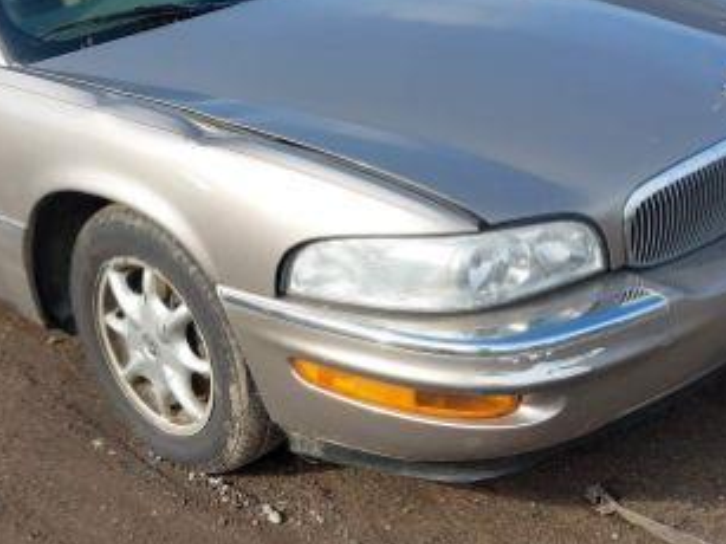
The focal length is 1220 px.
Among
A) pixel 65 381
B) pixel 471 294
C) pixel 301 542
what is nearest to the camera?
pixel 471 294

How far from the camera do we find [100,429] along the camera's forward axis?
11.7 feet

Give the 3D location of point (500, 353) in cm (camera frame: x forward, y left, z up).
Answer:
(254, -28, -17)

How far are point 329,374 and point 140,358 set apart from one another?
2.48 feet

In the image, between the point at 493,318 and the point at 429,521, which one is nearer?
the point at 493,318

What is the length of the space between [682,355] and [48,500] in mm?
1668

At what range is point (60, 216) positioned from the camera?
133 inches

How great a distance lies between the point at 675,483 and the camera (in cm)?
317

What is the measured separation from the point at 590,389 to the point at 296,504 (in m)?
0.90

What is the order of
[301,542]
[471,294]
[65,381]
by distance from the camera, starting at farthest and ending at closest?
[65,381] → [301,542] → [471,294]

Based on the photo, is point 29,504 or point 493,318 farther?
point 29,504

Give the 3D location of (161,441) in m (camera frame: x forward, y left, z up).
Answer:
(3.30, 0.55, -0.46)

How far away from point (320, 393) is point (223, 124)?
68 centimetres

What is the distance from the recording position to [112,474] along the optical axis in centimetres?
333

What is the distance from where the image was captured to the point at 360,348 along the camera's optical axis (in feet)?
8.59

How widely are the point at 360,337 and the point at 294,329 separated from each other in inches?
6.7

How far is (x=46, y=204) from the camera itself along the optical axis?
130 inches

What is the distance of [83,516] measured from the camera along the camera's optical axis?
3159 mm

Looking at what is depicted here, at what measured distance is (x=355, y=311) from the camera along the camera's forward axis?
263 cm

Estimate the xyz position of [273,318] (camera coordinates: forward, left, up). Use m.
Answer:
(2.72, 0.20, -0.10)

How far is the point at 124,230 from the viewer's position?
3.04 m

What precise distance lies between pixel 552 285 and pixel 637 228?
0.25 metres

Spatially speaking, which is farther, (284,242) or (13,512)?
(13,512)
